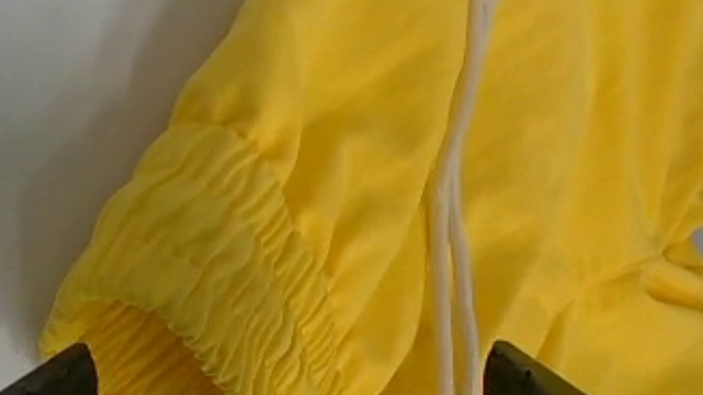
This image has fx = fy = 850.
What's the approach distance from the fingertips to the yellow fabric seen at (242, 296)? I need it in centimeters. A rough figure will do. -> 2
